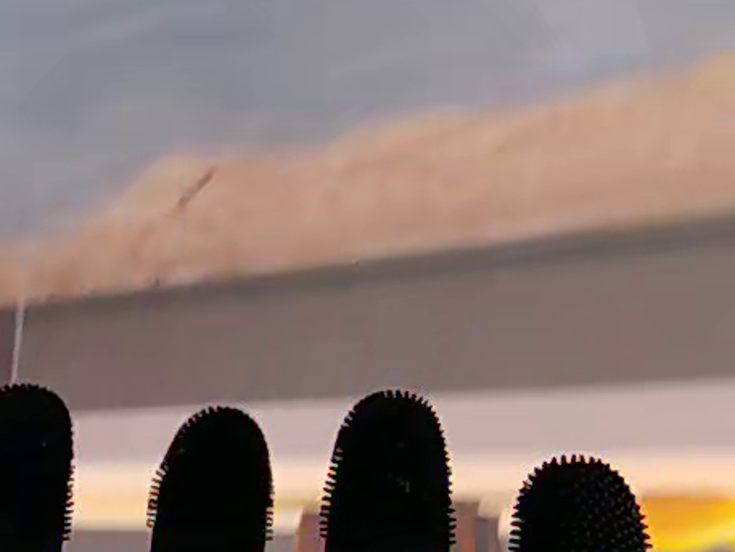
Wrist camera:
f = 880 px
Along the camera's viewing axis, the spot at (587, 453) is 44.7 cm out.
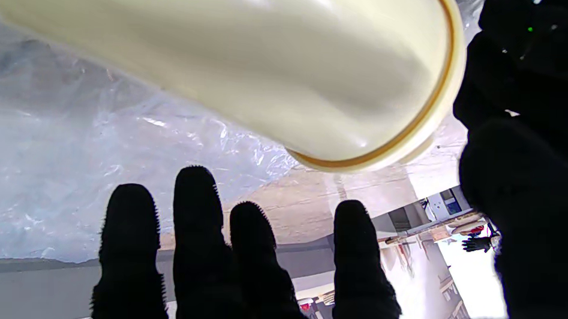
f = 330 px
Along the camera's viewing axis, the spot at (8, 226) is 28.8 cm out.
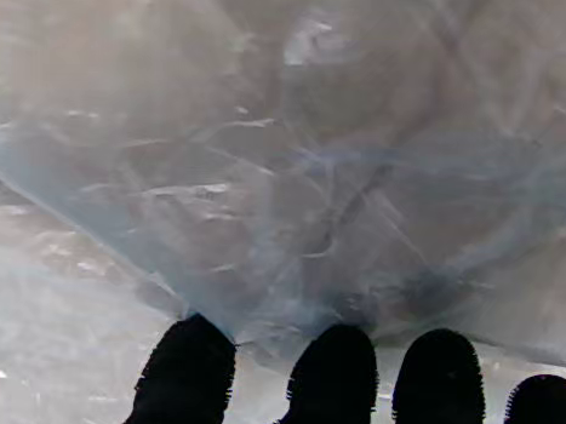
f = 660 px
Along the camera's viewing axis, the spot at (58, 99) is 11.7 cm out.
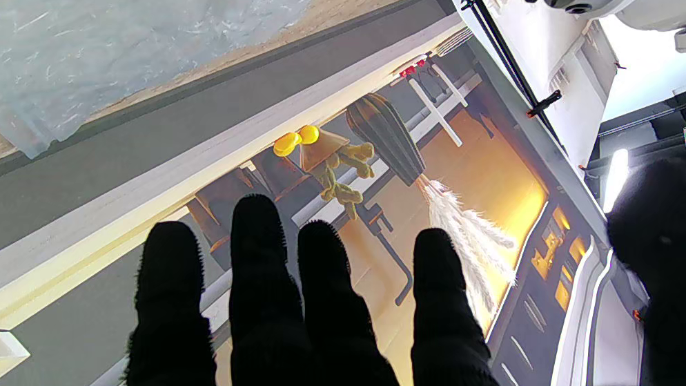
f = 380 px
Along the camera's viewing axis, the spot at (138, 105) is 47.9 cm out.
